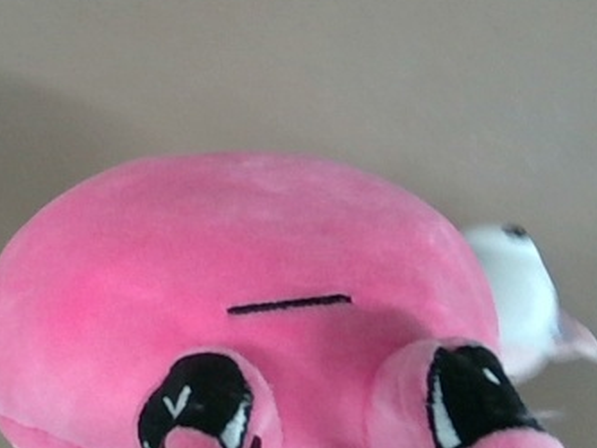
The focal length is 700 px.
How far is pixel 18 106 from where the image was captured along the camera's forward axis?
51.2cm

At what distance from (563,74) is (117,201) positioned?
0.509 m

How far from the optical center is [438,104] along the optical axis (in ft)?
1.935

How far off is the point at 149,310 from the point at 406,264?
74 millimetres

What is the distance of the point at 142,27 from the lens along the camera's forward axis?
519 mm

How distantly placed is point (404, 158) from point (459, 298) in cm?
39.7

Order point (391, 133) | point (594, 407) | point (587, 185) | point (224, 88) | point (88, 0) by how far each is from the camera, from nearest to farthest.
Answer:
point (88, 0), point (224, 88), point (391, 133), point (587, 185), point (594, 407)

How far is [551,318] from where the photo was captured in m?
0.481

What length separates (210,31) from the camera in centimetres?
53.2

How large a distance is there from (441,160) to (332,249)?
1.387 feet

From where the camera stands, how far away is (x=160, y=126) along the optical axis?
54.0 cm

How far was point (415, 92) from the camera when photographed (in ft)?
1.910

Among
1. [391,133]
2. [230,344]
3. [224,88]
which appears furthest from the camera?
[391,133]

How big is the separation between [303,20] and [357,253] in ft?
1.264

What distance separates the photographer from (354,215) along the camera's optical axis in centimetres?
20.7

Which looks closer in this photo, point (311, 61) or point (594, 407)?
point (311, 61)

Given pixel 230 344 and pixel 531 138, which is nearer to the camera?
pixel 230 344

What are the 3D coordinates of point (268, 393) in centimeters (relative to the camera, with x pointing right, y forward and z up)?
(-0.7, 16.6, -4.1)

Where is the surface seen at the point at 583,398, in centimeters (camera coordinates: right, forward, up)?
(28.1, 69.9, -17.3)

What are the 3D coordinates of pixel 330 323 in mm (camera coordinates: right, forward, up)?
(9, 192, -27)

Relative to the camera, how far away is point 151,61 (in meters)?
0.527
